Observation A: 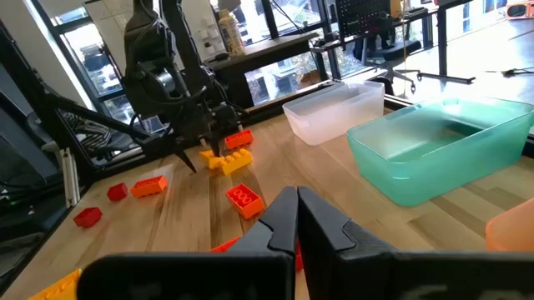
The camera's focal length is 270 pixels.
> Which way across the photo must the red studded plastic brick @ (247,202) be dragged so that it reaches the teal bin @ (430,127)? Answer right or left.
right
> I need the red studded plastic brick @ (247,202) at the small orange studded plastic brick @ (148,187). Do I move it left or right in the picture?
left
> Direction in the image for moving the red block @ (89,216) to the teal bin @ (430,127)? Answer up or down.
up
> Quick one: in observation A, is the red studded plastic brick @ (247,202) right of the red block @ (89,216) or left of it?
right
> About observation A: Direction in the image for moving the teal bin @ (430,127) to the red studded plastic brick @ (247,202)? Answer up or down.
down
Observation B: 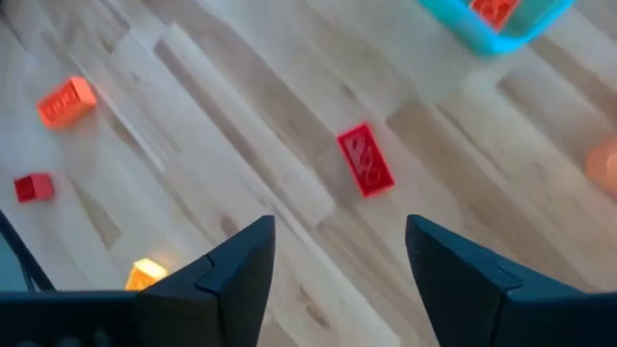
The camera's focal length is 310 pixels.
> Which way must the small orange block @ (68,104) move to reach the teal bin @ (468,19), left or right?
right
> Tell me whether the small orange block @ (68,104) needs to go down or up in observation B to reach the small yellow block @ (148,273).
down
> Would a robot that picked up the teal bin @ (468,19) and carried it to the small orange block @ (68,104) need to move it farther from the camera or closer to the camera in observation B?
farther
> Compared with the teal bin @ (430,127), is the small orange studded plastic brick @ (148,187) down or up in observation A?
down
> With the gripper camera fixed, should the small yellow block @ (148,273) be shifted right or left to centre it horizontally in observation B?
right
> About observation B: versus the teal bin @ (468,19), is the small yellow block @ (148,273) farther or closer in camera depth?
farther
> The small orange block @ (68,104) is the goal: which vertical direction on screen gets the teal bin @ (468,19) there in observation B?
down
